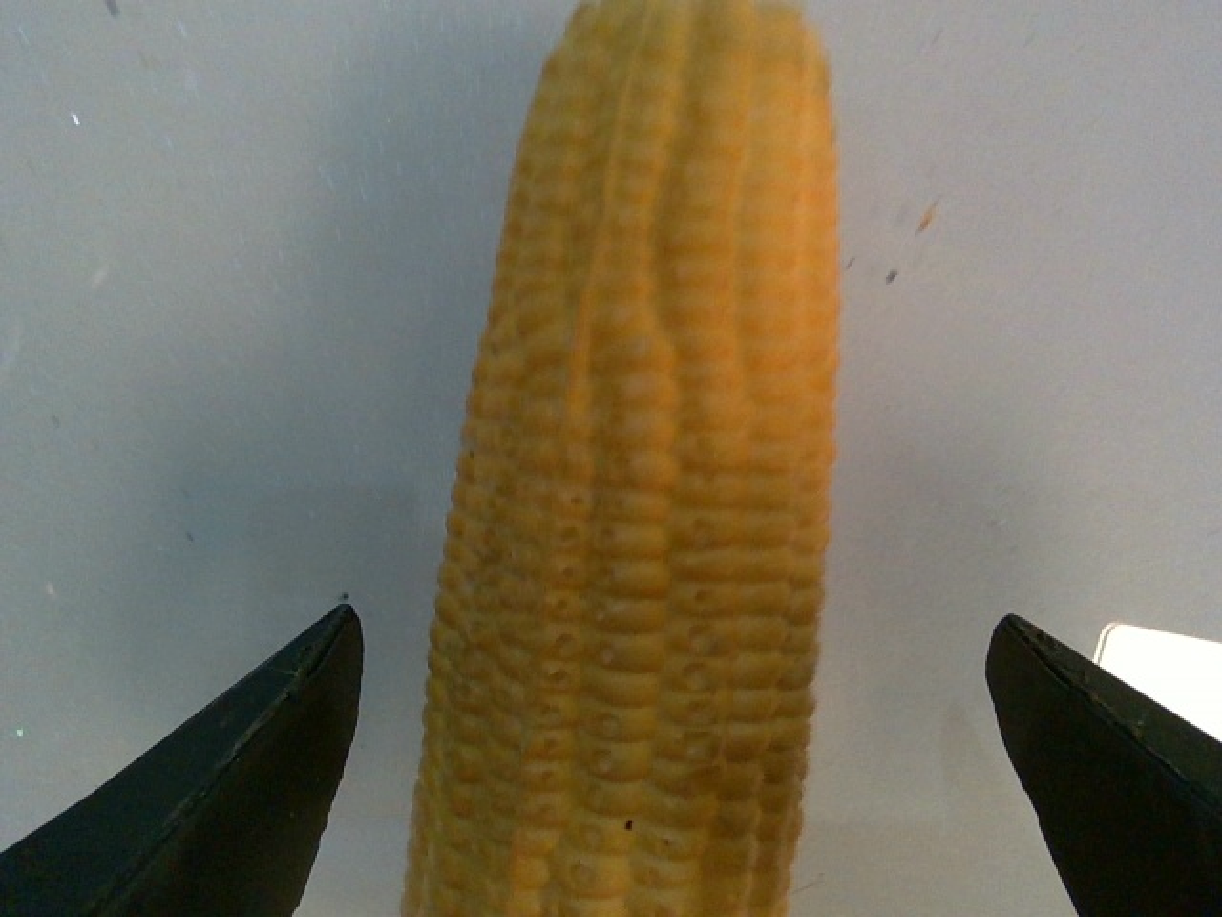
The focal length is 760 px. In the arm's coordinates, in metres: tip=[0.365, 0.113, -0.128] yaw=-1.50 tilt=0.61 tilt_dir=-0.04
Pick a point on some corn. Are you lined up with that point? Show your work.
Corn: pixel (640, 480)
Going straight down, the gripper lands at: (671, 638)
Error right in the picture ≈ -0.008 m
Error up in the picture ≈ 0.020 m
Picture right, in the arm's axes = (cos(yaw), sin(yaw)) = (cos(-1.50), sin(-1.50)) = (0.071, -0.997)
Picture up, in the arm's axes = (-sin(yaw), cos(yaw)) = (0.997, 0.071)
Move = error right · picture right + error up · picture up = -0.008 · (0.071, -0.997) + 0.020 · (0.997, 0.071) = (0.019, 0.009) m
Goal = tip + move = (0.365, 0.113) + (0.019, 0.009) = (0.384, 0.122) m
Distance to move = √(0.019² + 0.009²) = 0.021 m
Lined up (within 0.02 m)? 0.021 ≥ 0.02, so no
